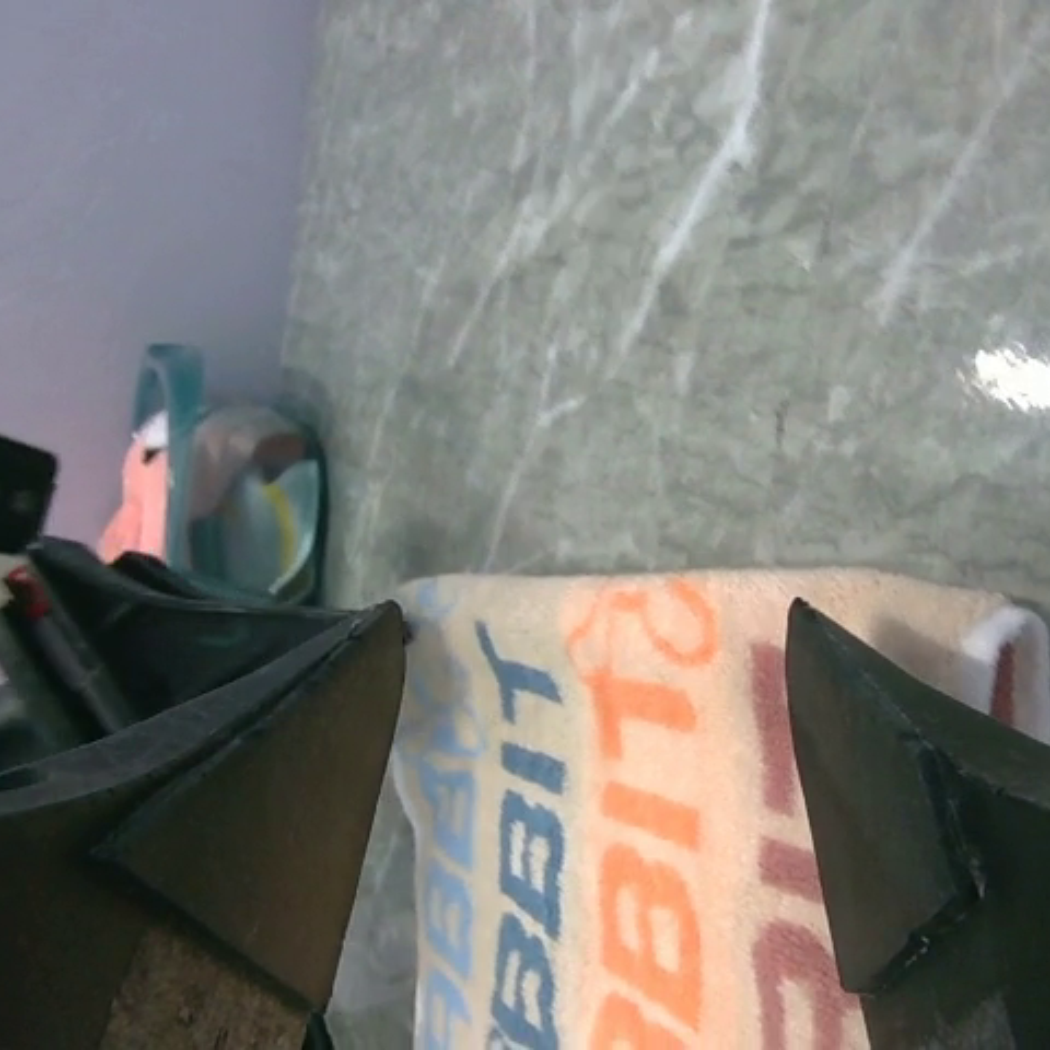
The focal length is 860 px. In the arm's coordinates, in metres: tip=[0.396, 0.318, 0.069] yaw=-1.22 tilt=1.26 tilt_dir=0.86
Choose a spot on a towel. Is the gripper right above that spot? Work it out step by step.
Towel: at (591, 764)
Spot straight below the gripper: (819, 626)
Offset right in the picture: about -0.076 m
Offset up in the picture: about -0.038 m
Picture right, in the arm's axes = (cos(yaw), sin(yaw)) = (cos(-1.22), sin(-1.22)) = (0.344, -0.939)
Picture up, in the arm's axes = (-sin(yaw), cos(yaw)) = (0.939, 0.344)
Move = offset right * picture right + offset up * picture up = -0.076 * (0.344, -0.939) + (-0.038) * (0.939, 0.344) = (-0.062, 0.058) m
New position = tip + move = (0.396, 0.318) + (-0.062, 0.058) = (0.334, 0.376) m
Distance to move = sqrt((-0.062)^2 + 0.058^2) = 0.085 m
Lined up (within 0.02 m)? 0.085 >= 0.02, so no
